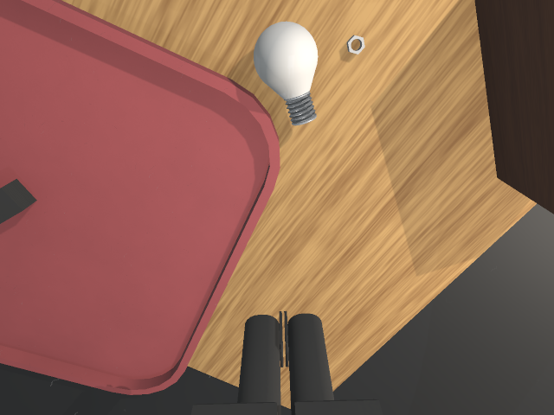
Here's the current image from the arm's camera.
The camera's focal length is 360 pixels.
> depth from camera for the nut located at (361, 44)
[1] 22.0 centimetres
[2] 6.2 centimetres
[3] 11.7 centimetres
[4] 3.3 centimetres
1
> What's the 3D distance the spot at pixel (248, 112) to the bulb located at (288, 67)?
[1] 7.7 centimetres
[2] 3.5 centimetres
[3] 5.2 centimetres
3
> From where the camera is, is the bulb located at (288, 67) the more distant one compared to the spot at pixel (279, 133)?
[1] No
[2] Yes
1
